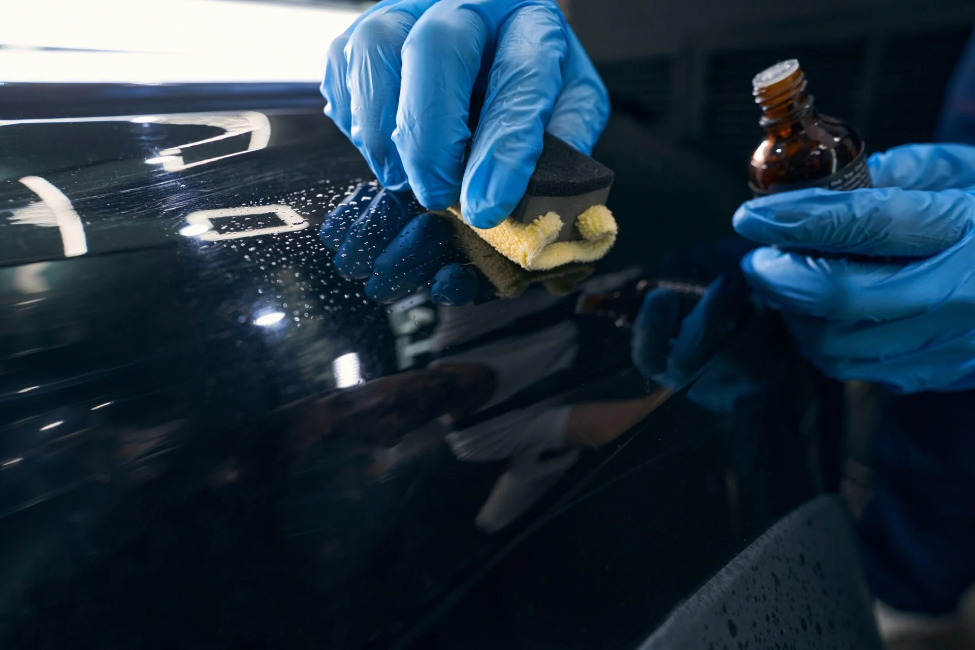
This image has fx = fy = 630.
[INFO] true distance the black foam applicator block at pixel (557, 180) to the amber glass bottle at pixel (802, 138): 9.6 cm.
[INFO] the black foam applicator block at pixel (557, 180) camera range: 19.9 cm.
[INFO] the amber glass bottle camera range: 22.5 cm.
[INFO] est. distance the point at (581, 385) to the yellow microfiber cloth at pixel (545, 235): 5.1 cm.
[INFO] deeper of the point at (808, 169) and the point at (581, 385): The point at (808, 169).
